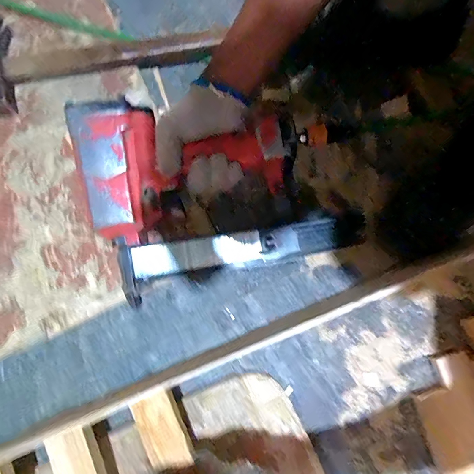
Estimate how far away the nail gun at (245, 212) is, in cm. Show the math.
Edges: (88, 201), (343, 136)
Actual size ≈ 32.0 cm
Size in pixels = √((343 − 88)² + (201 − 136)²) = 263 px
Focal length ≈ 330 px
Distance from the camera = focal length × actual size ÷ size in pixels = 330 × 32.0 ÷ 263 = 40.2 cm
